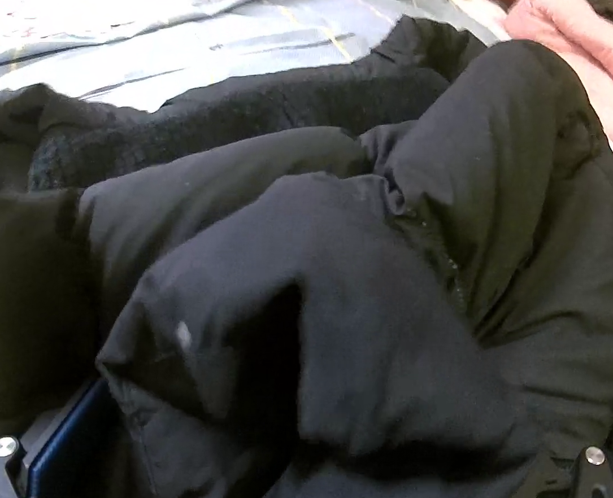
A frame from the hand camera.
Give the depth of point (150, 387) relative to the camera. Measure in cm. Leave out the unit.
7.0
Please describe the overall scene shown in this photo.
A dark, puffy garment lies crumpled across most of the view, resting on a pale sheet patterned with lines. A piece of pink fabric is visible in the upper right corner. Parts of the gripper, with metal fasteners, appear at the lower left and lower right edges.
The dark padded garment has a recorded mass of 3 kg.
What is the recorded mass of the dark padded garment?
The recorded mass of the dark padded garment is 3 kg.
Point (63, 423) and point (131, 22): which is further from the camera?
point (131, 22)
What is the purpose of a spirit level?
A spirit level is used to check whether a surface is perfectly horizontal or vertical.
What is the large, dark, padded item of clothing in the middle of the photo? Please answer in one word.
Jacket
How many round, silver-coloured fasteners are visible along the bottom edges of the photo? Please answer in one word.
Two
Please tell me the depth of point (255, 108) as seen from the camera. Measure in cm. Leave out the unit.
17.3
Nearer to camera: point (77, 225), or the blue checked sheet at (153, 35)?
point (77, 225)
